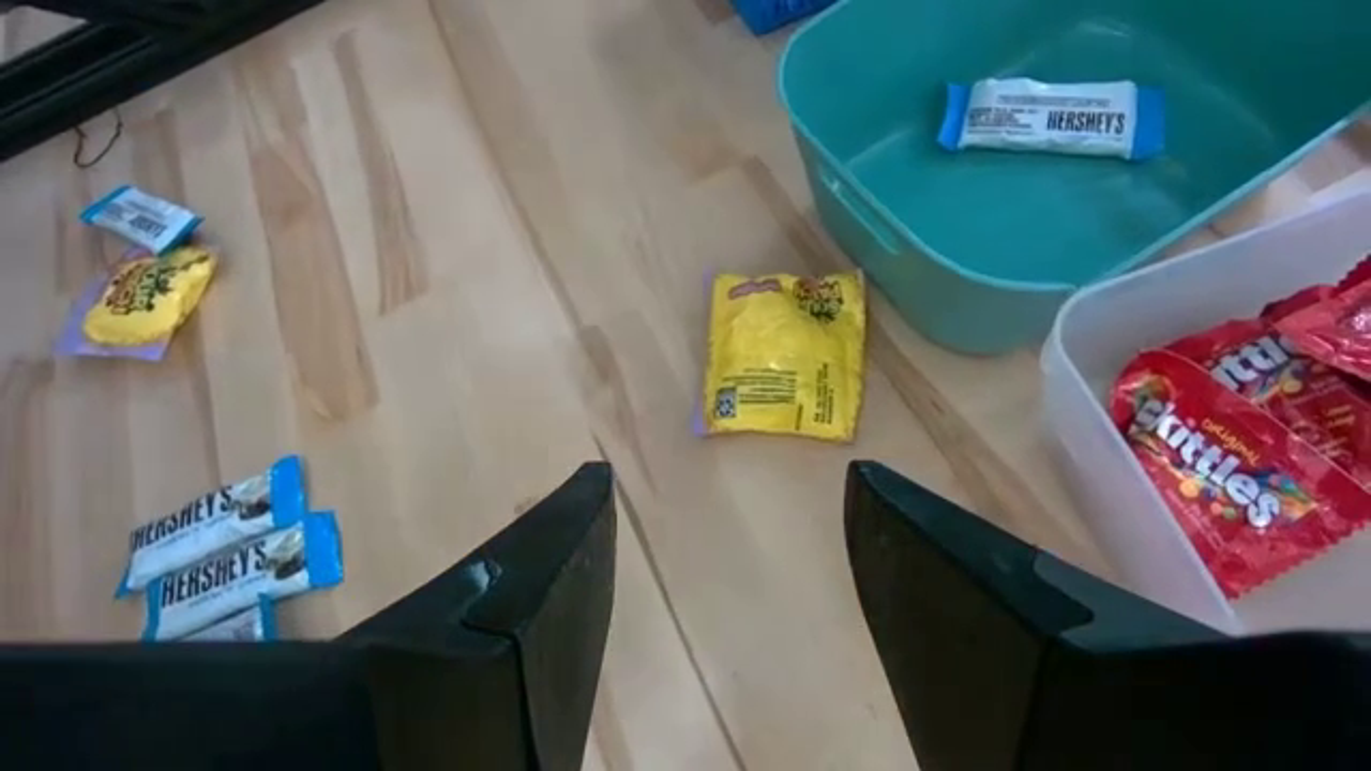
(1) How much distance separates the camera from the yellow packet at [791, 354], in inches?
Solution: It's 11.0 inches away.
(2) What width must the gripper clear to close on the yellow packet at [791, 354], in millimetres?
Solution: Best guess: 66 millimetres.
